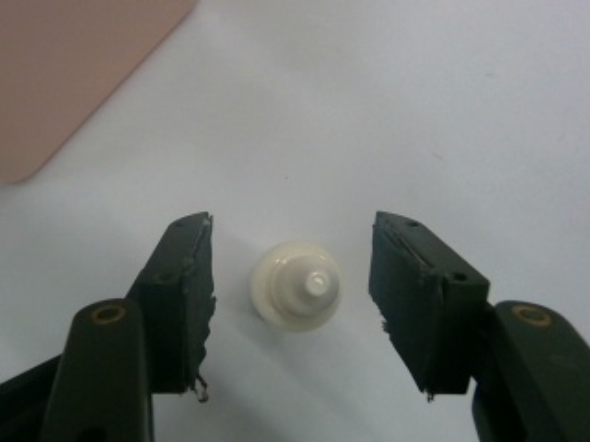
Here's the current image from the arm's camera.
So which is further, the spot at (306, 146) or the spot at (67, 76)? The spot at (306, 146).
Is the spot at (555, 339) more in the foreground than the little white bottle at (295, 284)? Yes.
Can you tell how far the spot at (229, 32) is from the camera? 201 mm.
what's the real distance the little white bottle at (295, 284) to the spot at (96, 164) 109 mm.
